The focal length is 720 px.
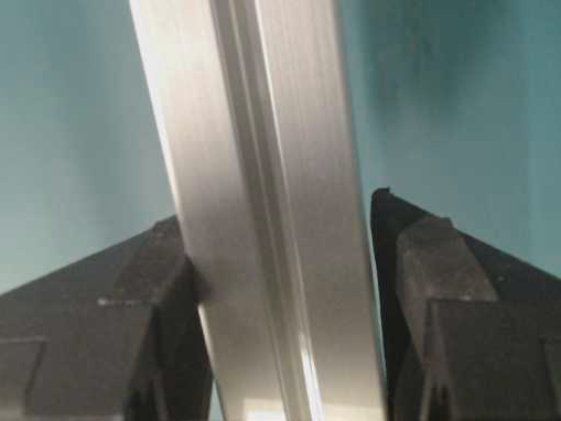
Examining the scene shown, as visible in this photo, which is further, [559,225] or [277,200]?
[559,225]

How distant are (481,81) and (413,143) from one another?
3.2 centimetres

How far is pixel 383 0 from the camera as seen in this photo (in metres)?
0.240

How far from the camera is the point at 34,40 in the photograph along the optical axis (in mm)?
250

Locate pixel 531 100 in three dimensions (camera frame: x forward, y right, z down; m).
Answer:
(0.252, 0.088, -0.039)

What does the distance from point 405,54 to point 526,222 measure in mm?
81

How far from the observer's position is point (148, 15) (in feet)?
0.344

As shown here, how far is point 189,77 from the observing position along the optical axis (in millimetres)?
107

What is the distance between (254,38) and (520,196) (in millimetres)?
187

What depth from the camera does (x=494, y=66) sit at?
0.814 feet

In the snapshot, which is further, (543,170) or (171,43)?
(543,170)

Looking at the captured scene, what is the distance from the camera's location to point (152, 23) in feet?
0.345

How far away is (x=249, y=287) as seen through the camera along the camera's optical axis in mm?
118

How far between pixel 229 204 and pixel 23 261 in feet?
0.662

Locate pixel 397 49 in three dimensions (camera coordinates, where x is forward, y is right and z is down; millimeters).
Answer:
(247, 40, -56)

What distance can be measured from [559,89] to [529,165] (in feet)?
0.096

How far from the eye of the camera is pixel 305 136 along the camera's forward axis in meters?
0.110

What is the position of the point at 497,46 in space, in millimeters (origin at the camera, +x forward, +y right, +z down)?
(245, 74, -56)

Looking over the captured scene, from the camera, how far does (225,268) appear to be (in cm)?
11.8

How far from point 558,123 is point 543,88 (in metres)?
0.014

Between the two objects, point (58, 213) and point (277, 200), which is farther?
point (58, 213)
